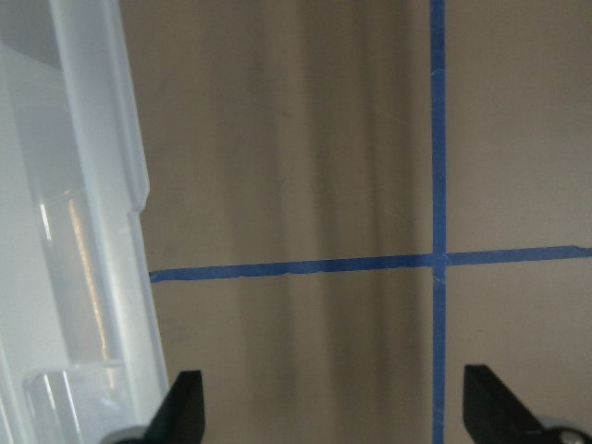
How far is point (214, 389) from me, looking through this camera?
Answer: 13.7 inches.
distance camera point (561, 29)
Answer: 11.3 inches.
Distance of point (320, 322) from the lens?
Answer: 13.2 inches.
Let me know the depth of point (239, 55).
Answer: 11.6 inches.
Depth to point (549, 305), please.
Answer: 13.0 inches.
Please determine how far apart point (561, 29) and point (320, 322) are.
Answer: 10.6 inches.
